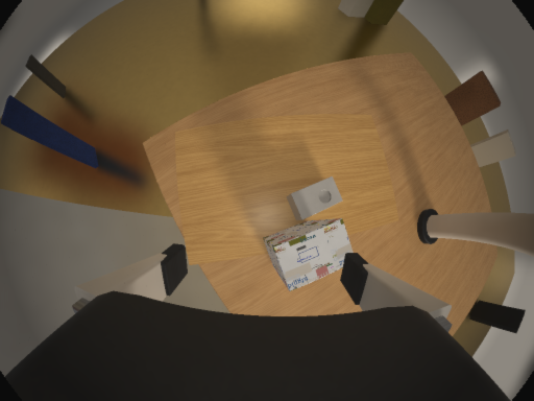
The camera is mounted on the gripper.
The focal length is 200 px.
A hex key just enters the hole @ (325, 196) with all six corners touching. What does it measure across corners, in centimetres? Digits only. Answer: 2.3
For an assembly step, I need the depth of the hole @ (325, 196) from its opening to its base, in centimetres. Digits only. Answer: 0.6
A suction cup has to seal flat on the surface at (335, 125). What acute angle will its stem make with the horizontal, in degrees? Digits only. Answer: 90
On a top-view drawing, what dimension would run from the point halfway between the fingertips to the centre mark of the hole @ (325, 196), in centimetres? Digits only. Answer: 13.9
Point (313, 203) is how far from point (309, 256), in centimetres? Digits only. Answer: 13.0
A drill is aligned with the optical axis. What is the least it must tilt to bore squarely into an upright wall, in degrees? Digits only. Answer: 81
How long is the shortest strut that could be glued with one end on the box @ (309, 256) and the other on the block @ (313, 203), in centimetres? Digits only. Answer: 0.8
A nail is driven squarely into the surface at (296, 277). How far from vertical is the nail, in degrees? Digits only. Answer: 0
